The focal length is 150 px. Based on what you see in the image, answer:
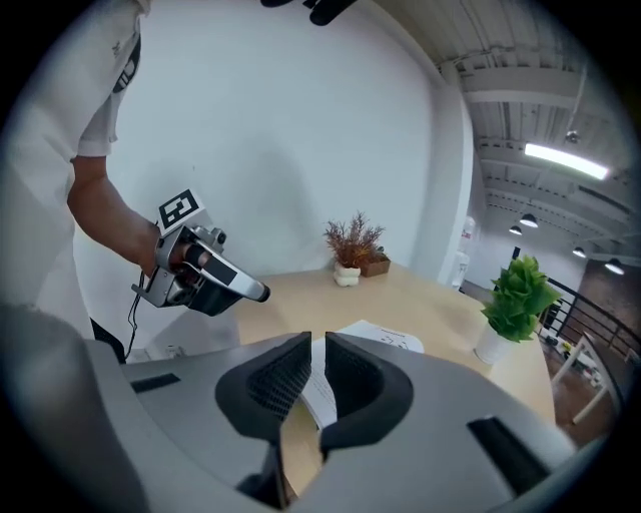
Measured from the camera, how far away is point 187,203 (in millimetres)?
155

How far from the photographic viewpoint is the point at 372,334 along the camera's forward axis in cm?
32.9

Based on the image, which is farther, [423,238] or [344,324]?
[423,238]

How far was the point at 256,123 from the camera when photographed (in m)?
0.399

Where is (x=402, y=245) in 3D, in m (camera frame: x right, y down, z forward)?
(0.656, -0.099, 1.089)

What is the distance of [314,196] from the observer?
2.002 ft

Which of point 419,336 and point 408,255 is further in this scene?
point 408,255

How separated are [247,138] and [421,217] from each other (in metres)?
1.335

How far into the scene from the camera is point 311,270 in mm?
715

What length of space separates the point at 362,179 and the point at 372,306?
0.602m

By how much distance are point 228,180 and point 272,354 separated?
54.5cm

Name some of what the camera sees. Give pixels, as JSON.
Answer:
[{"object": "book", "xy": [386, 339]}]

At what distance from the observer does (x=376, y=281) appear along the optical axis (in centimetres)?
66.6

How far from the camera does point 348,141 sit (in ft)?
1.934

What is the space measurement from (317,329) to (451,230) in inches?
53.84

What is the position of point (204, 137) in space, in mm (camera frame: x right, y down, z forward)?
(-359, -385, 337)

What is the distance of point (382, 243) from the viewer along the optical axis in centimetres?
94.6

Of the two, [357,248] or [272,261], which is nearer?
[357,248]
